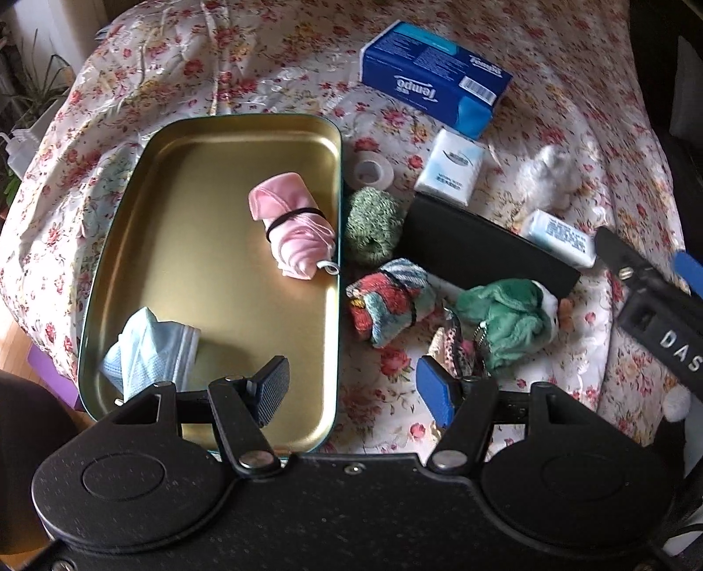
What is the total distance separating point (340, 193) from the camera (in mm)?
256

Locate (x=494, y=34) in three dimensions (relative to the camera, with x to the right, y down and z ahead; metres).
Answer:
(0.256, -0.465, 0.430)

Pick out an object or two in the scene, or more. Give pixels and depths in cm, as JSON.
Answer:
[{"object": "white plush", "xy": [547, 178], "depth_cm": 27.2}, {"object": "green plush toy", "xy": [509, 316], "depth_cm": 21.3}, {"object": "white tissue pack", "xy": [453, 169], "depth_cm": 29.3}, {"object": "green knitted roll", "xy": [373, 223], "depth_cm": 24.7}, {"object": "pink rolled cloth", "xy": [291, 229], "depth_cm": 23.0}, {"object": "light blue face mask", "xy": [151, 352], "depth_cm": 18.2}]

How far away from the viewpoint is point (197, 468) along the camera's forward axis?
2.07 inches

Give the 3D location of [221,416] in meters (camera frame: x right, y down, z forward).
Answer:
(-0.034, 0.033, 0.075)

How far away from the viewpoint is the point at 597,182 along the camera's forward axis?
322 mm

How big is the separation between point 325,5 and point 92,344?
0.503m

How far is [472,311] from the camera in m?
0.246

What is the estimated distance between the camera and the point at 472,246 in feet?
0.851

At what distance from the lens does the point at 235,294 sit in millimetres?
253

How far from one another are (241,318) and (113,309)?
12.1 cm

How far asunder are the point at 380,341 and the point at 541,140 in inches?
13.26

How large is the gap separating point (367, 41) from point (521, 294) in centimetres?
40.2

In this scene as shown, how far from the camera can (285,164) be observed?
299 millimetres

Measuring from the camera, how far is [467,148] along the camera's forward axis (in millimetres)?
297

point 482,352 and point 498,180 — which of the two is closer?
point 482,352

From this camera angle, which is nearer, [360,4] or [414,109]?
[414,109]

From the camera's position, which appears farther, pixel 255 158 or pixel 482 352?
pixel 255 158
